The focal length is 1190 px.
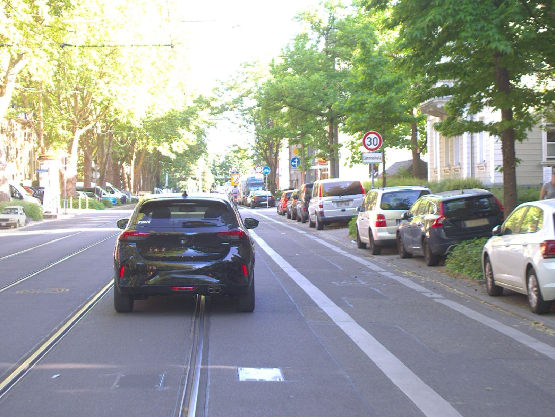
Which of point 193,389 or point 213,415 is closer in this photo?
point 213,415

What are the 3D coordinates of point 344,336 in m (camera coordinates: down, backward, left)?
(1.34, -12.48, -0.71)

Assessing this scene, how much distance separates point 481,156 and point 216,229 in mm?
36478

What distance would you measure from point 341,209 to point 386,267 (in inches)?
758

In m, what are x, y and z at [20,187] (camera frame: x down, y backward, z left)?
(-1.10, -62.89, 13.54)

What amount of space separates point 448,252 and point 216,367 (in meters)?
14.3

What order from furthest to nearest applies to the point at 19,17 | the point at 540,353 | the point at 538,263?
the point at 19,17 → the point at 538,263 → the point at 540,353

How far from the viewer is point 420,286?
19728 mm

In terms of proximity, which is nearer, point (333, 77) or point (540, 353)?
point (540, 353)

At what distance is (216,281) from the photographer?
13.5 metres

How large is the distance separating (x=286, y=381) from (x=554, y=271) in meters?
6.30

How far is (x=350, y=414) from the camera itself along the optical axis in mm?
8192

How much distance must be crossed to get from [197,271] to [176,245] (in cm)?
40

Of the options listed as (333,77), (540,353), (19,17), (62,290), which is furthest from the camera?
(19,17)

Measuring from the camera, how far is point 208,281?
44.3ft

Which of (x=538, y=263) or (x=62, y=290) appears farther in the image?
(x=62, y=290)

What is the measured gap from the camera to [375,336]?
1258 centimetres

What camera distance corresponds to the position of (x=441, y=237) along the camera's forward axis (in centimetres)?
2390

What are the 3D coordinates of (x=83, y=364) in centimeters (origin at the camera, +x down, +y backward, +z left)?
(134, -1034, 169)

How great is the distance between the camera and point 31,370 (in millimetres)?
10042

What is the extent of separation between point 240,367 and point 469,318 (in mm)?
5489

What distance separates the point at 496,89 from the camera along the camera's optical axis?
2072 centimetres

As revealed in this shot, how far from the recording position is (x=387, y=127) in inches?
1469
